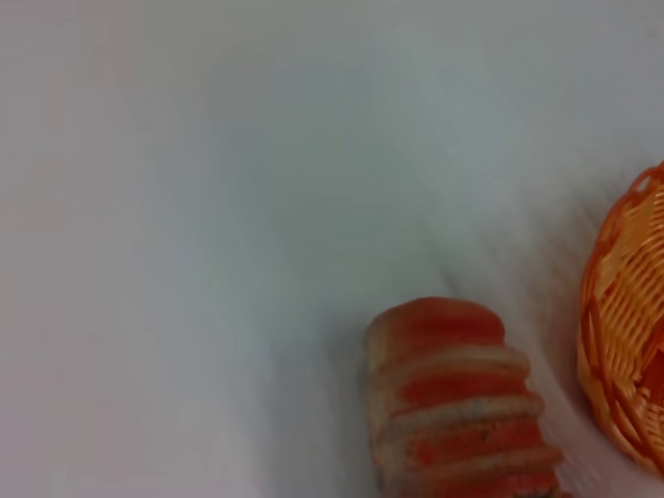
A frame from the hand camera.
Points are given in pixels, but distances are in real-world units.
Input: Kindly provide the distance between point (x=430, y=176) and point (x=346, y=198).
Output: 4.4 cm.
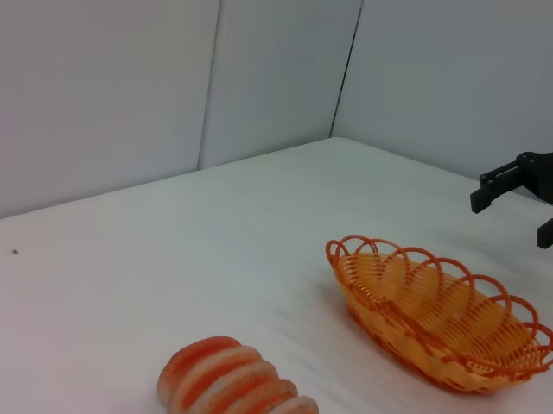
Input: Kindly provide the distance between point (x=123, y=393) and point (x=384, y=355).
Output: 18.0 cm.
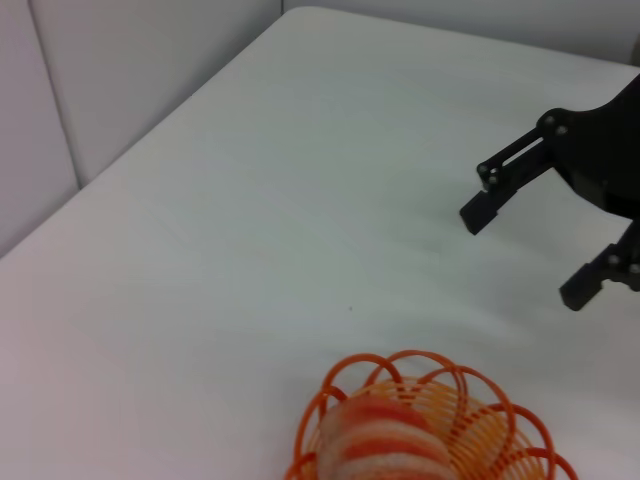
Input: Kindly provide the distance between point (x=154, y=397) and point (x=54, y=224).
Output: 16.2 cm.
